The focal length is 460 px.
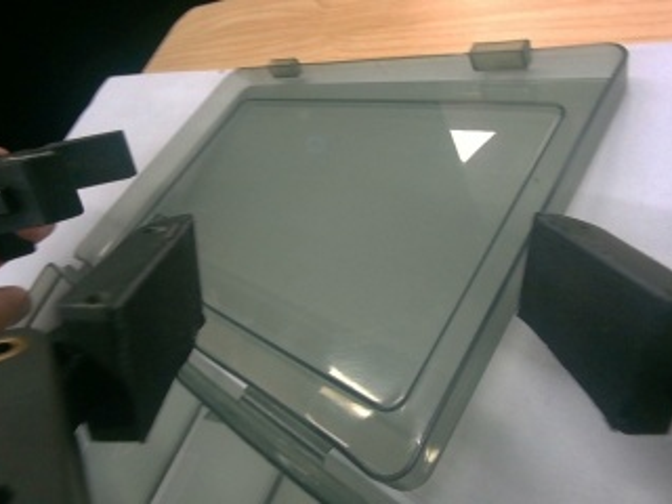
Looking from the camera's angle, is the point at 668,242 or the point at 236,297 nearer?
the point at 668,242

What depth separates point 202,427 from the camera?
0.551 ft

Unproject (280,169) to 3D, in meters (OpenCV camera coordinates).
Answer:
(-0.025, -0.038, 0.208)

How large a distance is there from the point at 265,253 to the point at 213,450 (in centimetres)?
7.6

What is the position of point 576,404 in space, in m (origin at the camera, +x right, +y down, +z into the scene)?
(0.057, 0.036, 0.109)

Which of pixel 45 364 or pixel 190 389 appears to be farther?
pixel 190 389

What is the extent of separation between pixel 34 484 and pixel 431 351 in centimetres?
10.3

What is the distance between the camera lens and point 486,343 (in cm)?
12.6

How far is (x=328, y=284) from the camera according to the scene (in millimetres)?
161

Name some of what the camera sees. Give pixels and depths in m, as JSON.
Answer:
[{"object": "lid", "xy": [355, 229], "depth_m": 0.167}]

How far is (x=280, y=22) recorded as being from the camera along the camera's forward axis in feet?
1.086

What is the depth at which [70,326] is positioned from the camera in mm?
64

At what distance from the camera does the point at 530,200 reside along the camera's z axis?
0.449ft

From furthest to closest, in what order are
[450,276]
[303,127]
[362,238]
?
1. [303,127]
2. [362,238]
3. [450,276]

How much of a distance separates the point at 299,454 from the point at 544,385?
0.072m

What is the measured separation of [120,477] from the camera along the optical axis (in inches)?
6.33

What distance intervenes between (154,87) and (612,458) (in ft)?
1.203

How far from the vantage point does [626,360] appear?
6.7cm
